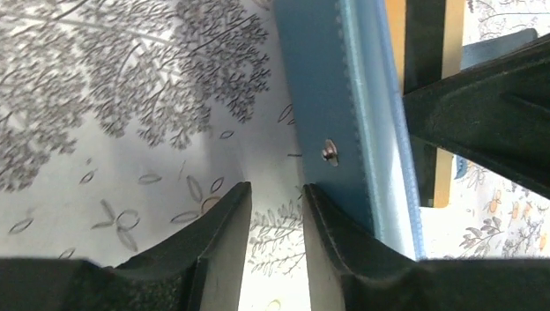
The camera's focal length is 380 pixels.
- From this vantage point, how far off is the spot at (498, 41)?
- 15.4 cm
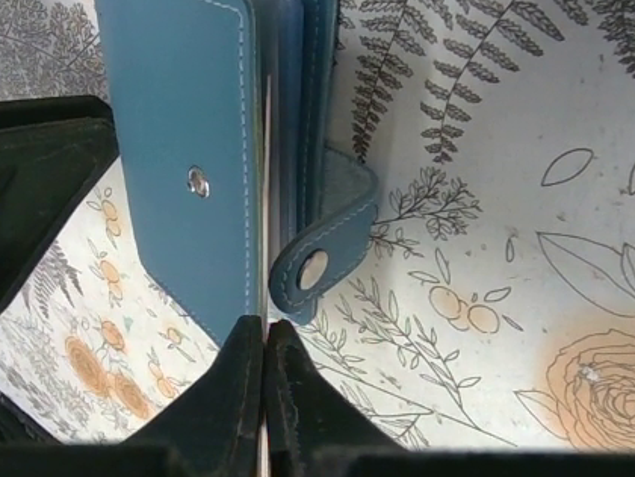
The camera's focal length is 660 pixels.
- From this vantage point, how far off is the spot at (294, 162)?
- 14.8 cm
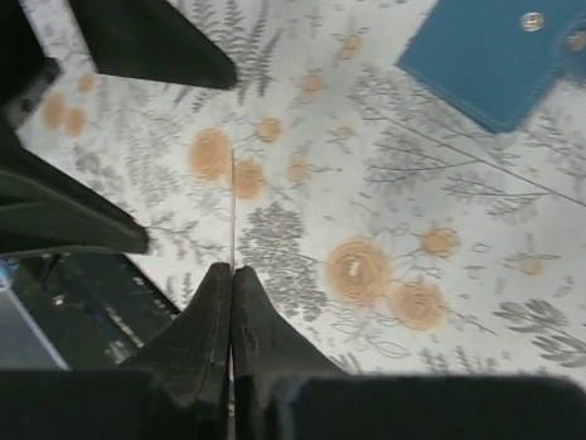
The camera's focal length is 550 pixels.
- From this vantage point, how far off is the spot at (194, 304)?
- 10.5 cm
